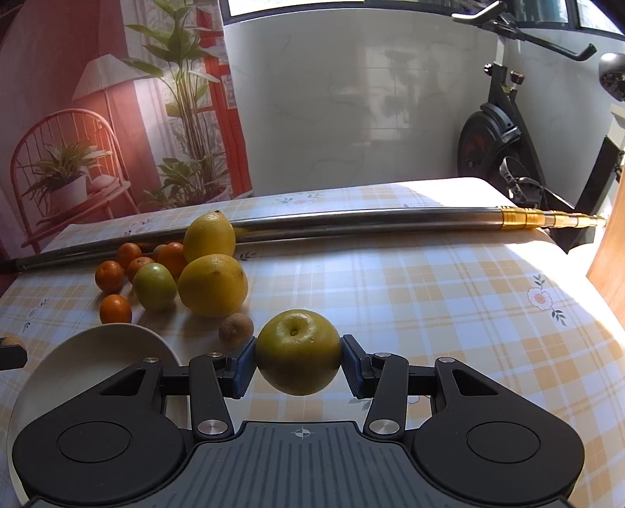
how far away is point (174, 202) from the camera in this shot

1015mm

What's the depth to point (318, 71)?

1056mm

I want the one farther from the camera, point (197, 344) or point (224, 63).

Point (224, 63)

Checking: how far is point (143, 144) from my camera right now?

836mm

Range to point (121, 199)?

865mm

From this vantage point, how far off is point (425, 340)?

204mm

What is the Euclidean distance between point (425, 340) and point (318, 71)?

1265mm

